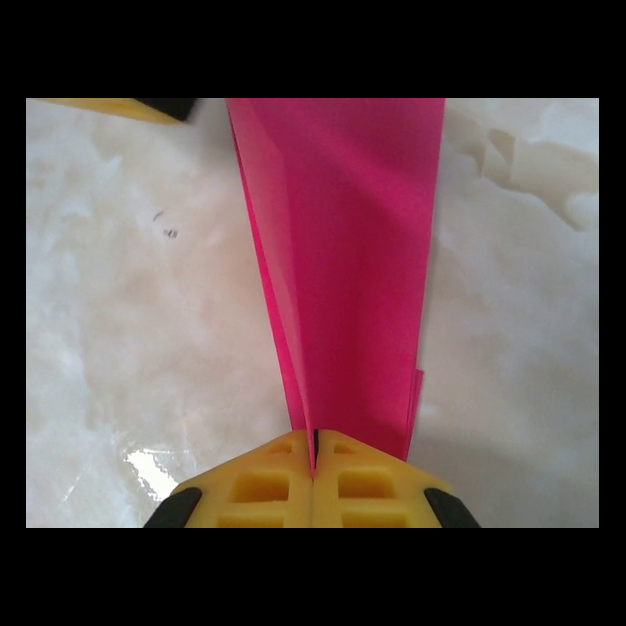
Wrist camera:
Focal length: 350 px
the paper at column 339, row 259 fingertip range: 0.057 meters.
